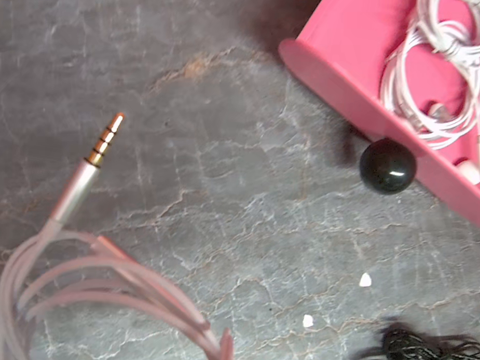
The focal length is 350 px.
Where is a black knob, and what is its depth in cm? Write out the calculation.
Location: (388, 165)
Opposite edges: (362, 154), (413, 179)
Size in the image = √((413 - 362)² + (179 - 154)²) = 57 px
Real size ≈ 3.0 cm
Depth = focal length × real size / size in the image = 350 × 3.0 / 57 = 18.4 cm
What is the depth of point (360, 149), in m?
0.242
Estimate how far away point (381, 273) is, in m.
0.236
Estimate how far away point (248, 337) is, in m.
0.206
